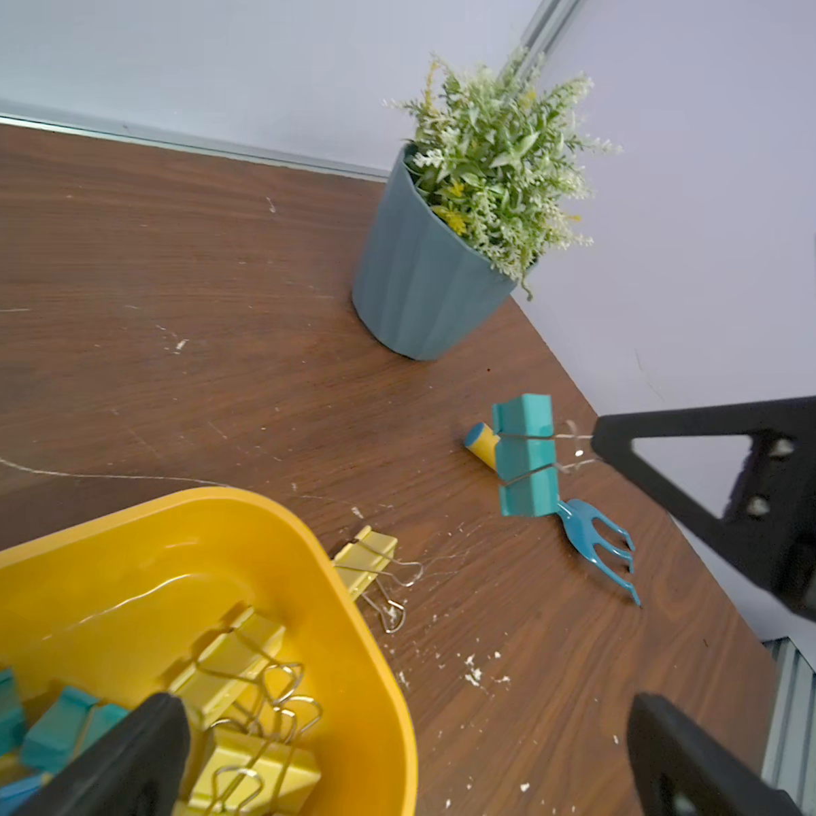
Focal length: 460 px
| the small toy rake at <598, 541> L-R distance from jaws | right: 7.2 in |
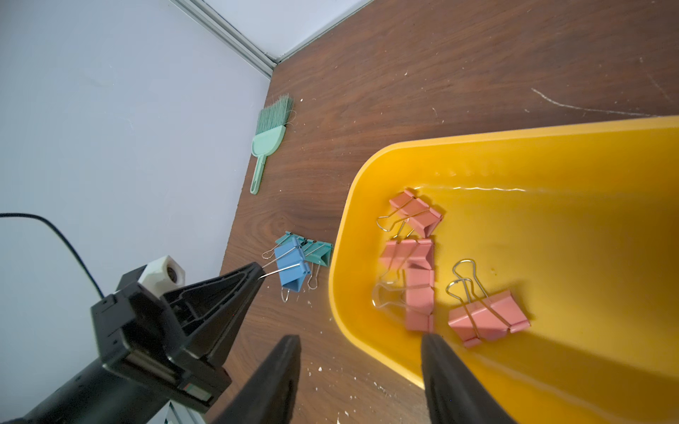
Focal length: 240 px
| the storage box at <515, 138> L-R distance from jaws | right: 4.3 in |
